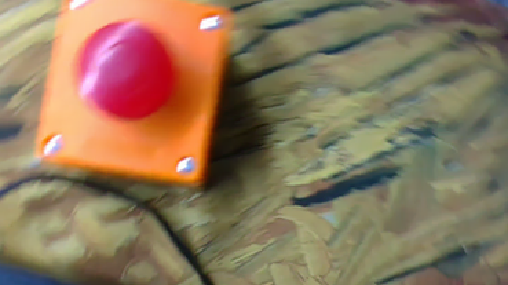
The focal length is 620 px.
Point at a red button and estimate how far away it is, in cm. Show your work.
Position in the image: (128, 75)
Endpoints: (85, 48), (171, 91)
Apparent size = √((171 − 85)² + (91 − 48)²) = 96 px
Physical size ≈ 3.8 cm
Distance = focal length × physical size ÷ apparent size = 620 × 3.8 ÷ 96 = 24.5 cm
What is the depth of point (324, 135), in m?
0.341
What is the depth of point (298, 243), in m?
0.338
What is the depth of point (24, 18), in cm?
33.6
